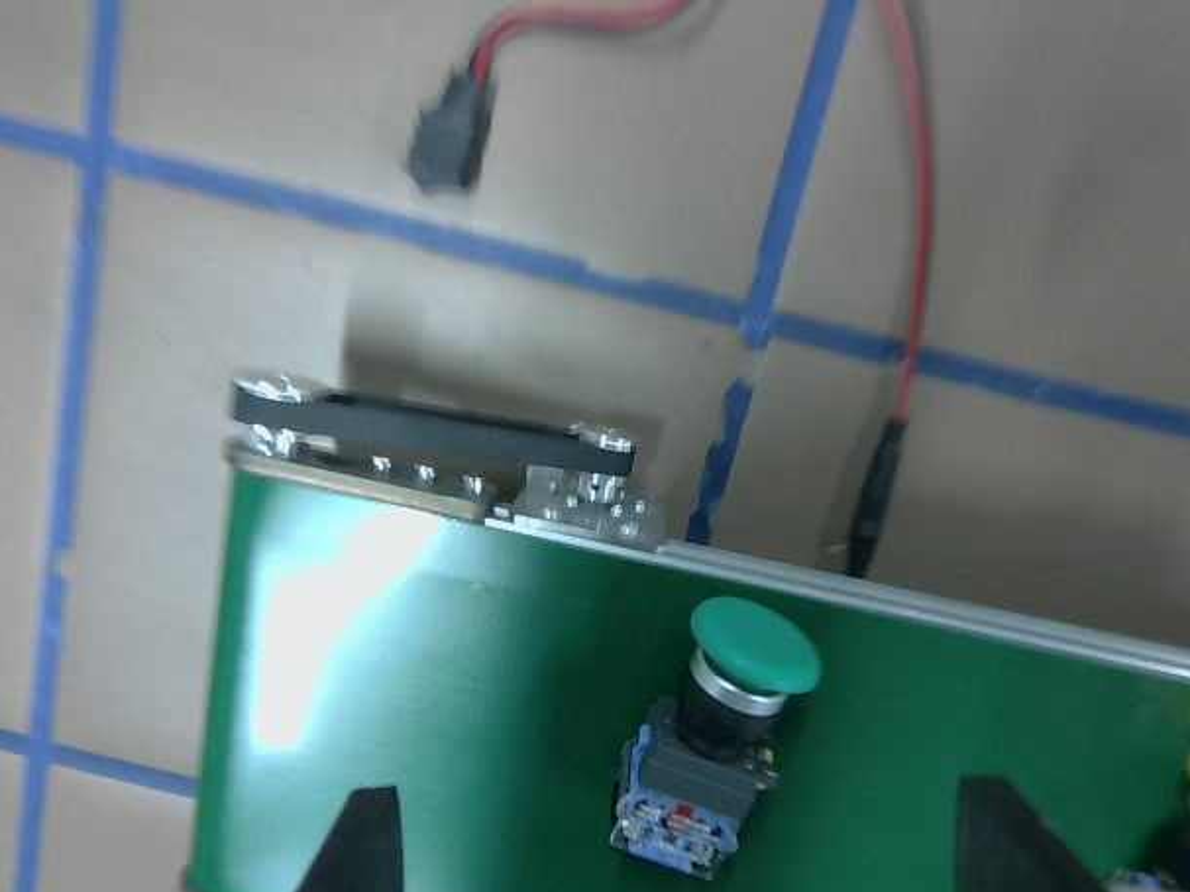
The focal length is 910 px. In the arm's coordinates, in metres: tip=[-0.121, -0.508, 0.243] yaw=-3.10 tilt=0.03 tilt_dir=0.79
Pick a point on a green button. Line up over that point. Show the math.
Green button: pixel (745, 639)
Spot straight below the gripper: (653, 620)
Error right in the picture ≈ 0.025 m
Error up in the picture ≈ -0.002 m
Picture right, in the arm's axes = (cos(yaw), sin(yaw)) = (cos(-3.10), sin(-3.10)) = (-0.999, -0.042)
Picture up, in the arm's axes = (-sin(yaw), cos(yaw)) = (0.042, -0.999)
Move = error right × picture right + error up × picture up = 0.025 × (-0.999, -0.042) + (-0.002) × (0.042, -0.999) = (-0.025, 0.001) m
New position = tip + move = (-0.121, -0.508) + (-0.025, 0.001) = (-0.146, -0.507) m
Distance to move = √((-0.025)² + 0.001²) = 0.025 m
Lined up before moving (within 0.02 m)? 0.025 ≥ 0.02, so no
